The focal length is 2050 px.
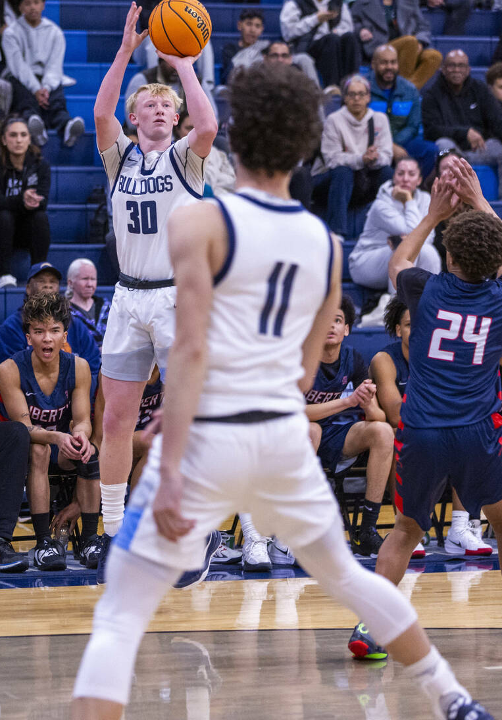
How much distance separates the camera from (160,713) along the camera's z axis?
266 inches

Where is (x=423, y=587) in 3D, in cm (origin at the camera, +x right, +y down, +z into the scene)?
(86, 114, 1027)

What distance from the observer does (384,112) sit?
1970 cm

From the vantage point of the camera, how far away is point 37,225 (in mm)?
16316

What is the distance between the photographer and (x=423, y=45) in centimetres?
2229

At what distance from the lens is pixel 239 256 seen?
4.81m

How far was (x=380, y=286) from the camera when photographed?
17.0 meters

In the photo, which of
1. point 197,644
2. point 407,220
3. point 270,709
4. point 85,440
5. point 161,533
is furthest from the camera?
point 407,220

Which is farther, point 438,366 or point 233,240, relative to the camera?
point 438,366

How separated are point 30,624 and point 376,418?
366 cm

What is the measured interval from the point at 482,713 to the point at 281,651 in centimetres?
279

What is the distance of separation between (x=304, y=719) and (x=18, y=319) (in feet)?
21.0

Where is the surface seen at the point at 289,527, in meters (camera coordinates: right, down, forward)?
(0.10, 0.42, 5.14)

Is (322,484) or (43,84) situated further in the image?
(43,84)

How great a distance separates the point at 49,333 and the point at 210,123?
315cm

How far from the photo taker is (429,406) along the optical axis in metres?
7.54

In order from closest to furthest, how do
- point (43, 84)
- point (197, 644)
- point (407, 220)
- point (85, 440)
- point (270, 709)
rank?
point (270, 709)
point (197, 644)
point (85, 440)
point (407, 220)
point (43, 84)

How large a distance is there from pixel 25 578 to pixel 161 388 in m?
1.92

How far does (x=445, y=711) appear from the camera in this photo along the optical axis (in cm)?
544

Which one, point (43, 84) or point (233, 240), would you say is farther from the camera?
point (43, 84)

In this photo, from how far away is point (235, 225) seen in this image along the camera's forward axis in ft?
15.8

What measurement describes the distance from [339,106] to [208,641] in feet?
40.3

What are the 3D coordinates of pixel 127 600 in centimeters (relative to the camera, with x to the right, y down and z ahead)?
(-29, 57, 483)
